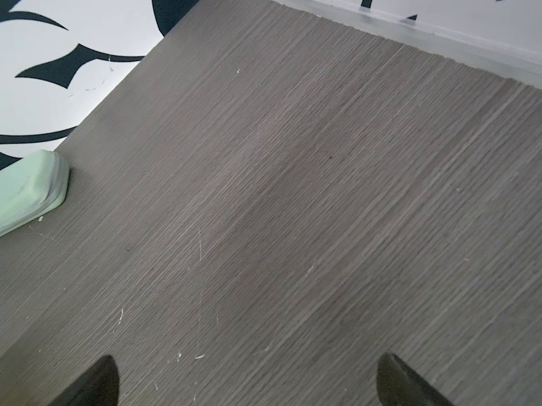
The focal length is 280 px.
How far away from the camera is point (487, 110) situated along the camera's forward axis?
0.655 feet

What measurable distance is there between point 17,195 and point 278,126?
32.5 centimetres

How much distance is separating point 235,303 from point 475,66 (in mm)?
241

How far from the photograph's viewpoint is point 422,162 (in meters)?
0.20

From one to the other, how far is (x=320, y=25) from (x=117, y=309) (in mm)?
334

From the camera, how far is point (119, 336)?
227 mm

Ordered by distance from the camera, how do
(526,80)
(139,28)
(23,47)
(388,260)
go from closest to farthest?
(388,260) → (526,80) → (23,47) → (139,28)

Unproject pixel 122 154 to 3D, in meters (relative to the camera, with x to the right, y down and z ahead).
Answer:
(-0.188, -0.058, 0.339)

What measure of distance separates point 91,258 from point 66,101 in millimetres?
275

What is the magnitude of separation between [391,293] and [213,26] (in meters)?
0.39

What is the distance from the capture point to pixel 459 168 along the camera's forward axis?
0.621ft

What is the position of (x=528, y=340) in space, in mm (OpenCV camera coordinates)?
(123, 62, 142)

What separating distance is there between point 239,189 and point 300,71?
5.19 inches

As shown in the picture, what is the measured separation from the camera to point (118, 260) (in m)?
0.26

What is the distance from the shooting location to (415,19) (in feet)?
0.99

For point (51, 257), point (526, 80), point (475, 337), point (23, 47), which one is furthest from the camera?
point (23, 47)

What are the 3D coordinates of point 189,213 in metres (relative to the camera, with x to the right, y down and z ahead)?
(-0.077, 0.009, 0.255)

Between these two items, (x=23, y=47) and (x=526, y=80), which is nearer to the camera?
(x=526, y=80)

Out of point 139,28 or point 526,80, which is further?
point 139,28

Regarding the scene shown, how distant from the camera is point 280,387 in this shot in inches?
6.63

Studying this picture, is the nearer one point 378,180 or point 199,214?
point 378,180

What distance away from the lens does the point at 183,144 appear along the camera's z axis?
303mm

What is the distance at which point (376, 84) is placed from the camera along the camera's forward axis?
24.3 cm
